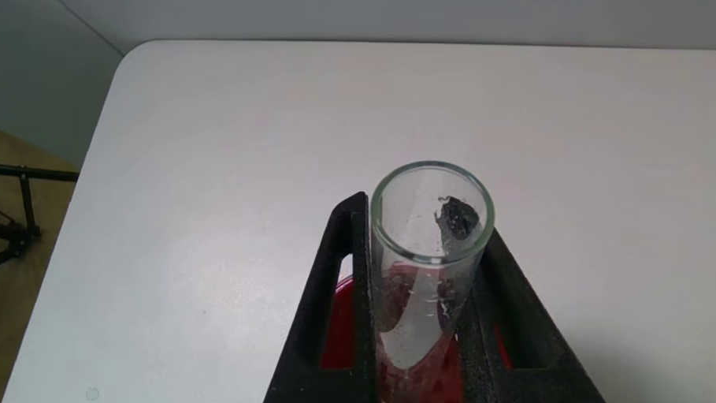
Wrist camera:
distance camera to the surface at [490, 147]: 28.9 centimeters
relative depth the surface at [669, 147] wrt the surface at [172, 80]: -10.7 centimeters
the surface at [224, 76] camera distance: 35.9 centimeters
